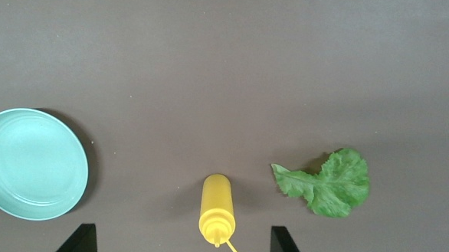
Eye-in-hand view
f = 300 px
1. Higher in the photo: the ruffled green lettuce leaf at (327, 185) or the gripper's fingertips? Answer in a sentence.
In the photo, the ruffled green lettuce leaf at (327, 185) appears higher than the gripper's fingertips.
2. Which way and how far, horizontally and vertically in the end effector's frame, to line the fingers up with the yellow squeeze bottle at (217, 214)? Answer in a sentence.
Go 1.1 in right and 3.1 in down.
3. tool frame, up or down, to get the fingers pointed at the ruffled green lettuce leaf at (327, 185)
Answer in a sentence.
Move the gripper down.
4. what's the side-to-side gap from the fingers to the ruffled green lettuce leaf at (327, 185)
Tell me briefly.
From here, 8.6 in right.
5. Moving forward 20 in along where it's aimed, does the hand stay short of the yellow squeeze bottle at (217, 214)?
No.
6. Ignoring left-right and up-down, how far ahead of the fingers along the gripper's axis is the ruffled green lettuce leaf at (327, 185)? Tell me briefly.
Roughly 12.7 in ahead of the tips.
